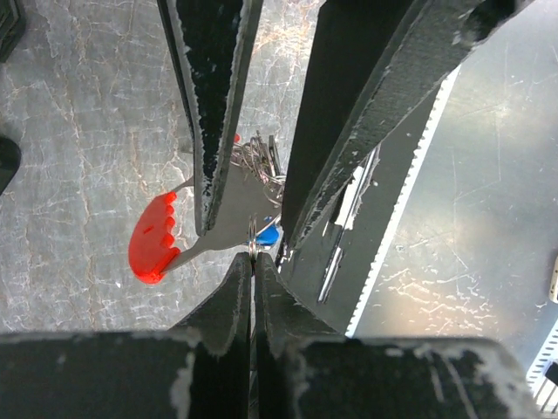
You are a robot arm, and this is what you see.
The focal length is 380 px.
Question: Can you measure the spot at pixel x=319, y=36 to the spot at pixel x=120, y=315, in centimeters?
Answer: 37.6 cm.

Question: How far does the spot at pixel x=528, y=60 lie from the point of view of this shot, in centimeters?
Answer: 42.9 cm.

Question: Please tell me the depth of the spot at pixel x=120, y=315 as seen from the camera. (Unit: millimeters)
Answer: 395 mm.

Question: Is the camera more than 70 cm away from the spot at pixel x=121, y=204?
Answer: No.

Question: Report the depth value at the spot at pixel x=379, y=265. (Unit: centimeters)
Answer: 46.5 cm.

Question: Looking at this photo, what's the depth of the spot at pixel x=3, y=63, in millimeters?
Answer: 280 mm.

